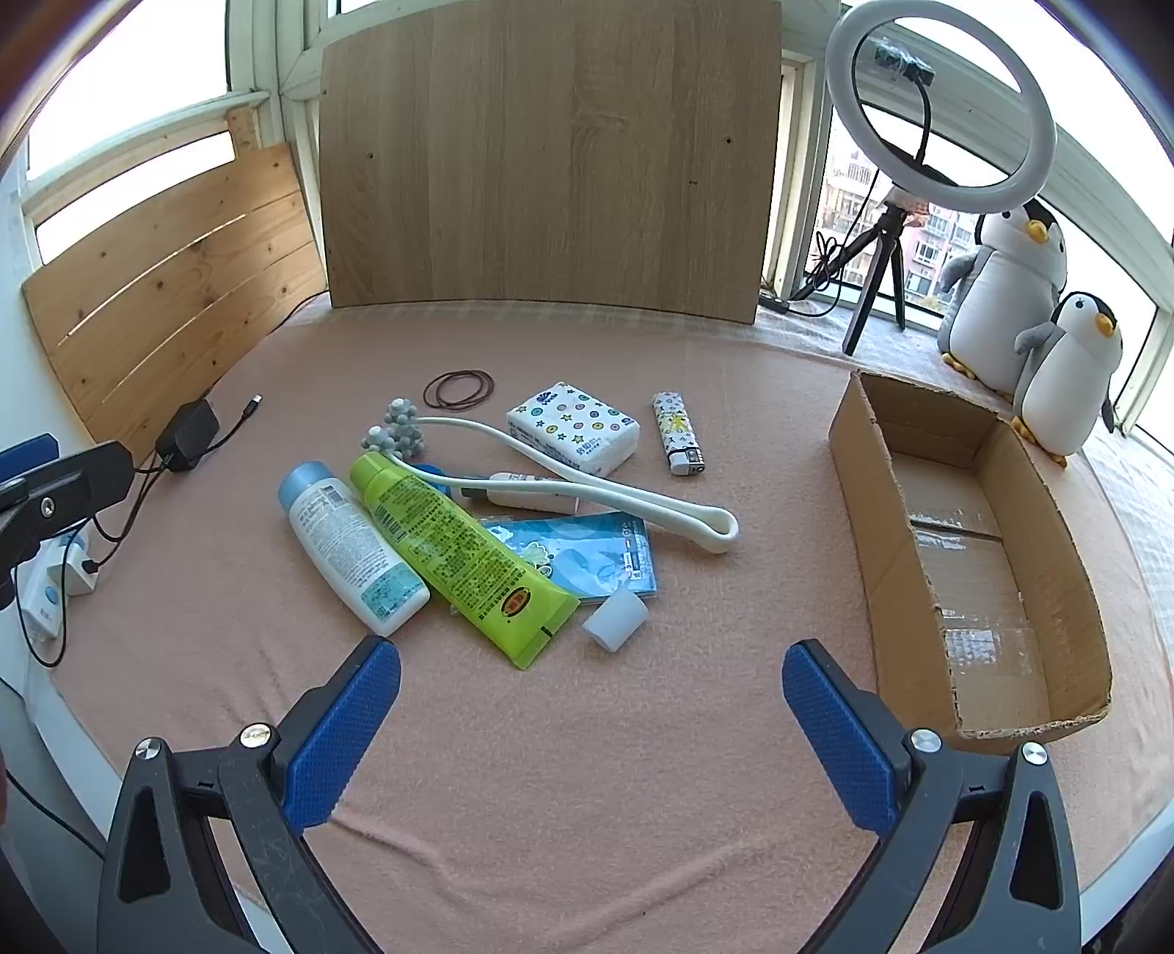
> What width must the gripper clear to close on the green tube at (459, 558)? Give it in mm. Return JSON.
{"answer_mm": 44}
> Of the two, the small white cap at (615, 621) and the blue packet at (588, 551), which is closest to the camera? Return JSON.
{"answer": "small white cap"}
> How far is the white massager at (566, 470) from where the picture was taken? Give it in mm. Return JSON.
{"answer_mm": 264}
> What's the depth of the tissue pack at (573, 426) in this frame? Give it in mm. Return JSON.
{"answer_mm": 286}
